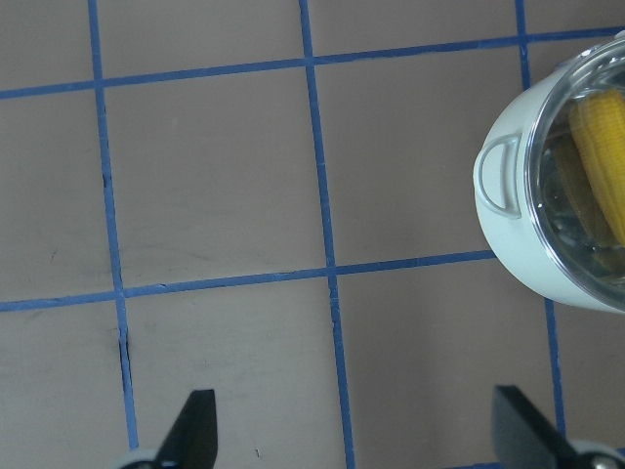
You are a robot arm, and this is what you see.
Does the surface at (461,237) fall at a range of less than 100 cm from the camera? Yes or no?
Answer:
Yes.
Could you estimate how far the surface at (370,68) is from the camera?
Answer:
Around 50.8 cm.
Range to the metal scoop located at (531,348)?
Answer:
No metal scoop in view, so I can't say.
What distance separates the pot located at (527,245) from the camera?
Answer:
Around 39.2 cm.
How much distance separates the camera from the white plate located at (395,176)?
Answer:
I can't answer that: there isn't a white plate in the photo.
